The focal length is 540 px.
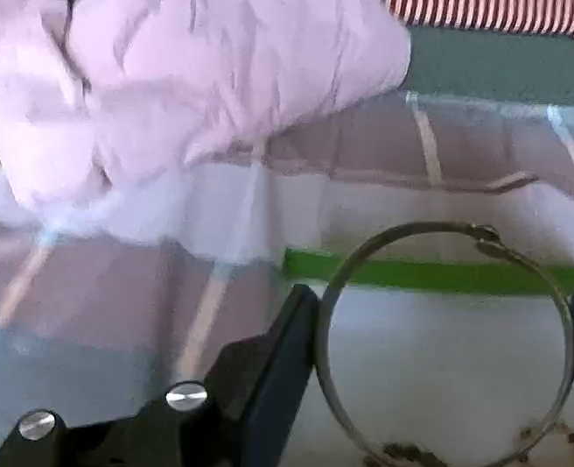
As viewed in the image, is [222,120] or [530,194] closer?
[530,194]

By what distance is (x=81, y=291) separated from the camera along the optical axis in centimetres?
45.4

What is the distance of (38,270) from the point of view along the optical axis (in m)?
0.475

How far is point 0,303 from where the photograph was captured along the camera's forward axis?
44.2 centimetres

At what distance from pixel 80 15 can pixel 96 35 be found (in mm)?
44

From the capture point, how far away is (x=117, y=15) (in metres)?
0.555

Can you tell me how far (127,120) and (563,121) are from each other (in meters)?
0.546

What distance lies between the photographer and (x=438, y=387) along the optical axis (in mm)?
368

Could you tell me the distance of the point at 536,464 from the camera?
30.9 centimetres

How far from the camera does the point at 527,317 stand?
39.9cm

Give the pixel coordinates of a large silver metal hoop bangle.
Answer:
(447, 344)

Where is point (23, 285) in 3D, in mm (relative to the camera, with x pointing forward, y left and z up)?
(459, 250, -54)

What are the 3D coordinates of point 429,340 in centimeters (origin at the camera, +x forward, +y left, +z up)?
(39.8, -10.5, -8.3)

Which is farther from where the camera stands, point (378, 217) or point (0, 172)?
point (0, 172)

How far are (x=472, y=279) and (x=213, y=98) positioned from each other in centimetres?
33.2

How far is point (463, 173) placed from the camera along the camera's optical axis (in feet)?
1.852

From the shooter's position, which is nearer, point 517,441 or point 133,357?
point 517,441

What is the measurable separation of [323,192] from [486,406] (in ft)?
0.918

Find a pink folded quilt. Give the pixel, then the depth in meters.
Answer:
(180,55), 0.559 meters
